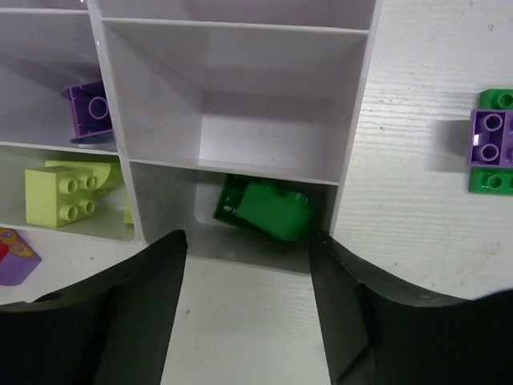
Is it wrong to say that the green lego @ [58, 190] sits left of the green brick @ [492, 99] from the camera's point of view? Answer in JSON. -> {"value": "no"}
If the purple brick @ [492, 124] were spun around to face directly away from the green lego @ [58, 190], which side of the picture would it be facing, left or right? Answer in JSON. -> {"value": "right"}
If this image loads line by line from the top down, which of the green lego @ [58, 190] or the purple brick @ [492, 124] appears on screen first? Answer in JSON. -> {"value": "the purple brick"}
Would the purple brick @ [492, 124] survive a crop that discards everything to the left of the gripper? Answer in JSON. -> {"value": "yes"}
